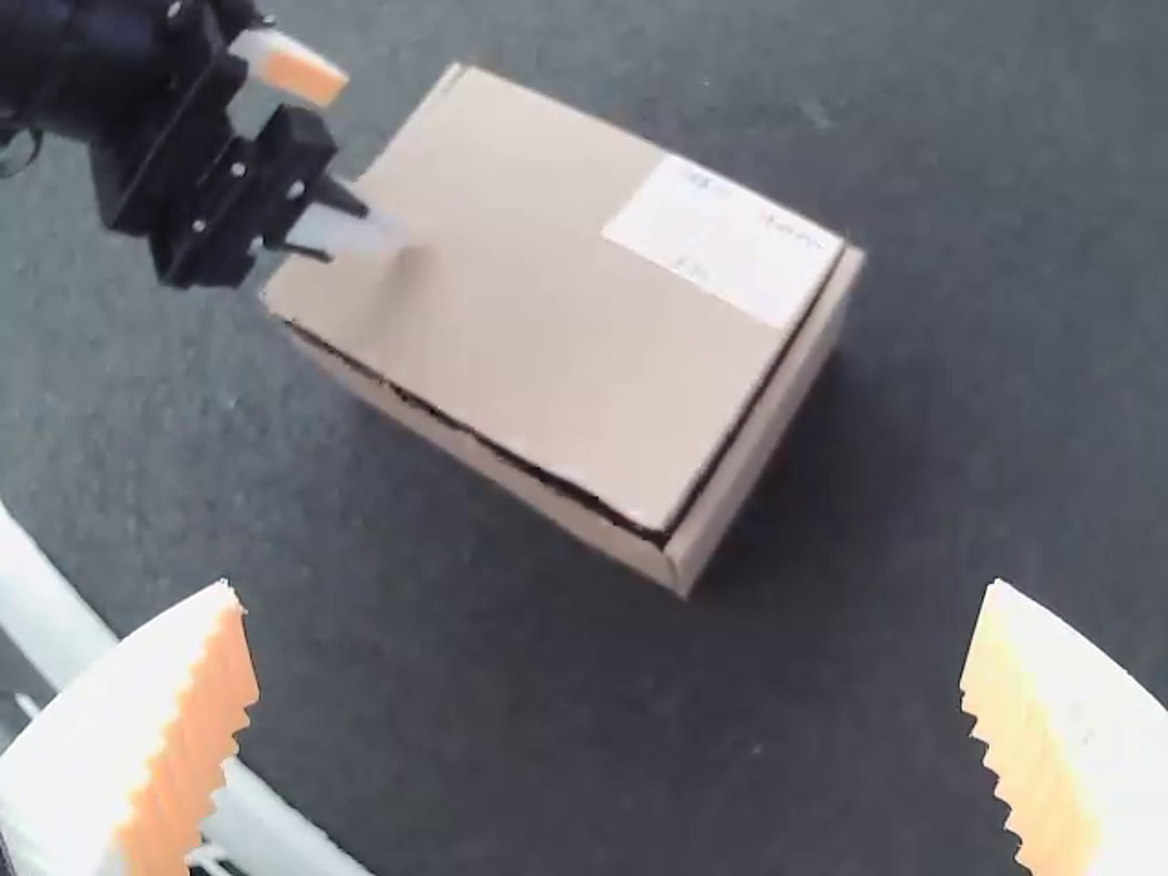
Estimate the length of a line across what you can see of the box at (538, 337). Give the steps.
Actual size ≈ 13.9 cm
Opposite edges: (465, 462), (652, 146)
Apparent size = sqrt((652 - 465)^2 + (462 - 146)^2) = 367 px
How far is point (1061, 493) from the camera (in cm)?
38.7
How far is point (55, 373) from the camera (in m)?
0.456
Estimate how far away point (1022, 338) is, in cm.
40.6
